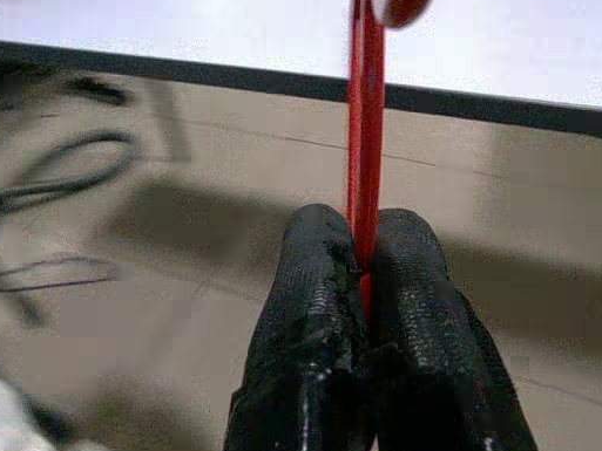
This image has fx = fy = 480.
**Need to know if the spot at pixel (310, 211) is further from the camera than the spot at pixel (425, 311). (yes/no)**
yes

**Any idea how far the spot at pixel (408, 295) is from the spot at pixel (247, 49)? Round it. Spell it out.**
twenty-six centimetres

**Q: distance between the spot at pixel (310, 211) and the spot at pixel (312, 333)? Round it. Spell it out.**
three centimetres

